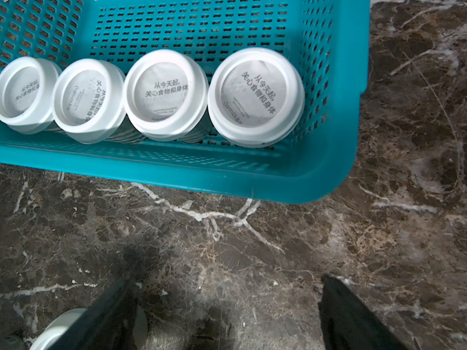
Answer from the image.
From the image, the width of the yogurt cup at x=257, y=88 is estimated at 7.1 cm.
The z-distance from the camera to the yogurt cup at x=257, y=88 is 18.9 cm.
